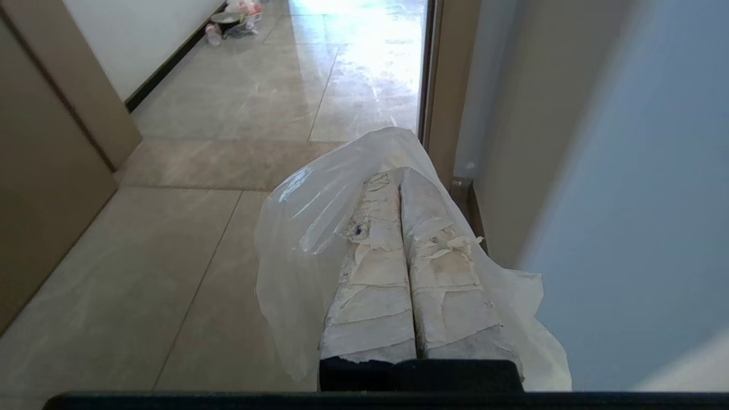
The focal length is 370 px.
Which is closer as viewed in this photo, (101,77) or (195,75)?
(101,77)

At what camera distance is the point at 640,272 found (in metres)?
0.342

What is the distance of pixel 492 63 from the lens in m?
0.798

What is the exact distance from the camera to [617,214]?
0.379 metres

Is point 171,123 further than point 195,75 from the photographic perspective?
No

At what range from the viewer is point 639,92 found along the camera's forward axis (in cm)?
34.7

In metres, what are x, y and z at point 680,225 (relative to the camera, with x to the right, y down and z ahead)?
(0.257, 0.015, 0.296)

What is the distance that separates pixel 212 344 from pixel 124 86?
3.951 ft

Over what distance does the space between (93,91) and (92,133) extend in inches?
5.27

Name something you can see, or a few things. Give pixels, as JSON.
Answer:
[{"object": "thin white trash bag", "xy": [302, 227]}]

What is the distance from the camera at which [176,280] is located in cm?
92.9

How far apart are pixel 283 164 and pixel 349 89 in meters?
0.529

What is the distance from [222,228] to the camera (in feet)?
3.419

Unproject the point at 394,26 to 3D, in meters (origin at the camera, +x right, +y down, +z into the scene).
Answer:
(0.166, -0.997, 2.017)

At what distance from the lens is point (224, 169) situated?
1.222 m

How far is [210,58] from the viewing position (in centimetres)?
181.5

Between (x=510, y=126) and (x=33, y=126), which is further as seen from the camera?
(x=33, y=126)

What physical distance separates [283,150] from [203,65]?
2.787 feet
